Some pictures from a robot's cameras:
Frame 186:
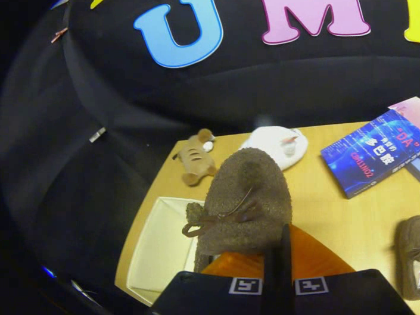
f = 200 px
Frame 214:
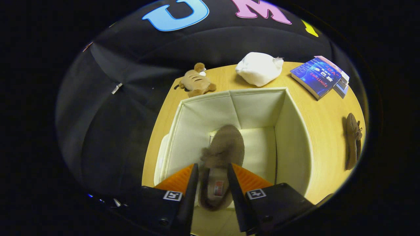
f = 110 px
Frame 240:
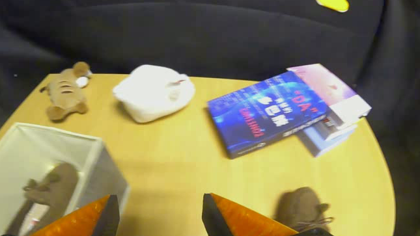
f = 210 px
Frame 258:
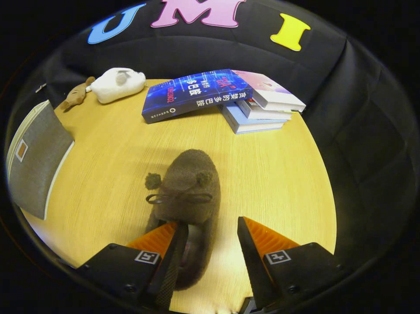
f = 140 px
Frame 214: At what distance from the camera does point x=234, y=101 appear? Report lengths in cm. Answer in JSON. {"result_cm": 18.4}
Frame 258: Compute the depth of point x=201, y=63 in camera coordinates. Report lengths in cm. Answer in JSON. {"result_cm": 50.5}
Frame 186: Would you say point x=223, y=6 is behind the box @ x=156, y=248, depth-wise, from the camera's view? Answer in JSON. {"result": true}
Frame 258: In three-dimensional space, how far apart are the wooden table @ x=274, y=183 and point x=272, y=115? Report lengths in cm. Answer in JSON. {"result_cm": 20.4}
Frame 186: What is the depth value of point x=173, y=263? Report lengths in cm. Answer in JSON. {"result_cm": 40.3}
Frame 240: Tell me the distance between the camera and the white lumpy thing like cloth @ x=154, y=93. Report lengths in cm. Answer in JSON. {"result_cm": 45.3}
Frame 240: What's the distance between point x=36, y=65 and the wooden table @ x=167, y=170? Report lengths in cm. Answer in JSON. {"result_cm": 77.9}
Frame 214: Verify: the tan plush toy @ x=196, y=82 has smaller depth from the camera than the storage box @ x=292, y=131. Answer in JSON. {"result": false}
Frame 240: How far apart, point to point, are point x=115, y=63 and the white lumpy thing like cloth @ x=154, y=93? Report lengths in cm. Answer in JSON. {"result_cm": 36.8}
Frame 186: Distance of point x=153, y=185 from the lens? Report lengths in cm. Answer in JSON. {"result_cm": 75.7}
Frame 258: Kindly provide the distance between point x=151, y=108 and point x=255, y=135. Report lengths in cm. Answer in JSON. {"result_cm": 26.4}
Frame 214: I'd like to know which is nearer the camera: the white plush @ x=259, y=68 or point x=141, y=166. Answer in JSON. {"result": "white plush @ x=259, y=68"}
